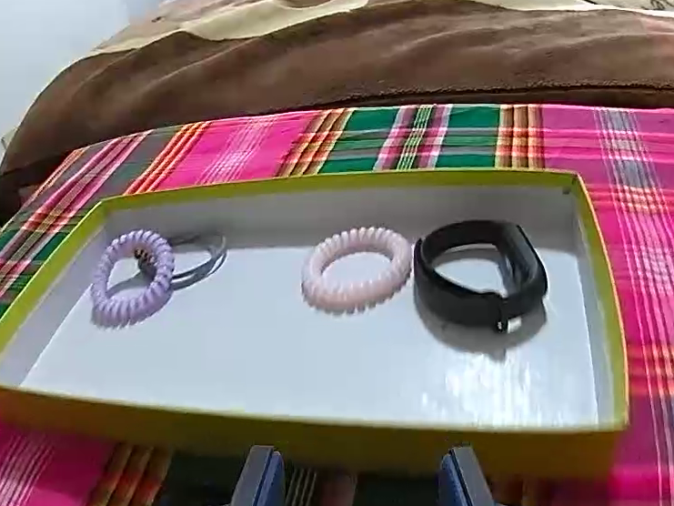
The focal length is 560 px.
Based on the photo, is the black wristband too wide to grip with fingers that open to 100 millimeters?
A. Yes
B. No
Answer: B.
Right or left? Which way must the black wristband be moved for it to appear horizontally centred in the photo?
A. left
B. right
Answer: A.
